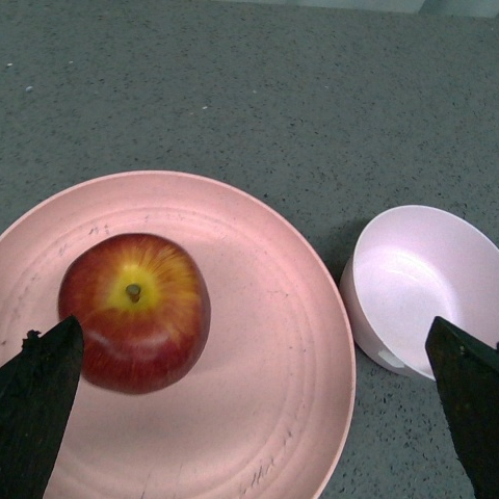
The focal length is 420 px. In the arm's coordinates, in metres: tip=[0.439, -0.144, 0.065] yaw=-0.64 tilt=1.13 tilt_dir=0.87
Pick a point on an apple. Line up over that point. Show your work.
Apple: at (135, 293)
Spot straight below the gripper: (187, 446)
Gap right in the picture ≈ -0.034 m
Gap up in the picture ≈ 0.049 m
Picture right, in the arm's axes = (cos(yaw), sin(yaw)) = (cos(-0.64), sin(-0.64)) = (0.802, -0.597)
Picture up, in the arm's axes = (-sin(yaw), cos(yaw)) = (0.597, 0.802)
Move = gap right × picture right + gap up × picture up = -0.034 × (0.802, -0.597) + 0.049 × (0.597, 0.802) = (0.002, 0.060) m
Goal = tip + move = (0.439, -0.144) + (0.002, 0.060) = (0.441, -0.084) m
Distance to move = √(0.002² + 0.060²) = 0.060 m
Lined up to begin with (within 0.02 m)? 0.060 ≥ 0.02, so no
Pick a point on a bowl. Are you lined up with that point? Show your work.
Bowl: at (422, 264)
Spot straight below the gripper: (187, 446)
Gap right in the picture ≈ 0.171 m
Gap up in the picture ≈ 0.129 m
Picture right, in the arm's axes = (cos(yaw), sin(yaw)) = (cos(-0.64), sin(-0.64)) = (0.802, -0.597)
Picture up, in the arm's axes = (-sin(yaw), cos(yaw)) = (0.597, 0.802)
Move = gap right × picture right + gap up × picture up = 0.171 × (0.802, -0.597) + 0.129 × (0.597, 0.802) = (0.214, 0.001) m
Goal = tip + move = (0.439, -0.144) + (0.214, 0.001) = (0.653, -0.143) m
Distance to move = √(0.214² + 0.001²) = 0.214 m
Lined up (within 0.02 m)? 0.214 ≥ 0.02, so no
